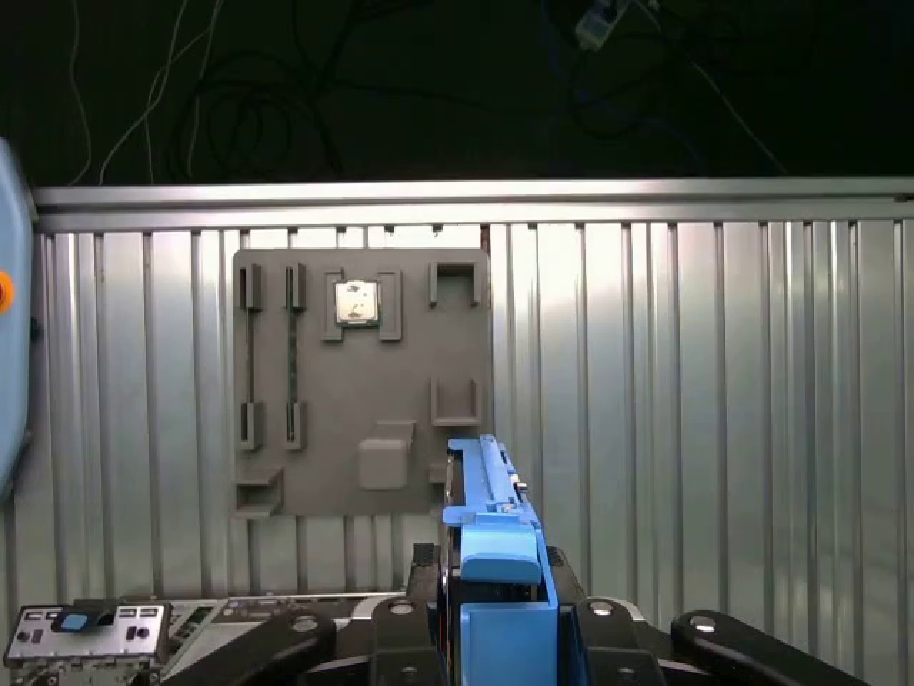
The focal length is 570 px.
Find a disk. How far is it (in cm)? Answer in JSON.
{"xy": [489, 533], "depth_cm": 12.7}
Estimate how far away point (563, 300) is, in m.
0.471
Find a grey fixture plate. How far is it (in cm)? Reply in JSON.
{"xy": [364, 378], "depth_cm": 45.8}
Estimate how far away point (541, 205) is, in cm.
47.0
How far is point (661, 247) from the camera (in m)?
0.473
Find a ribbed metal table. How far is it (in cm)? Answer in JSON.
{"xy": [714, 402], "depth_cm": 47.5}
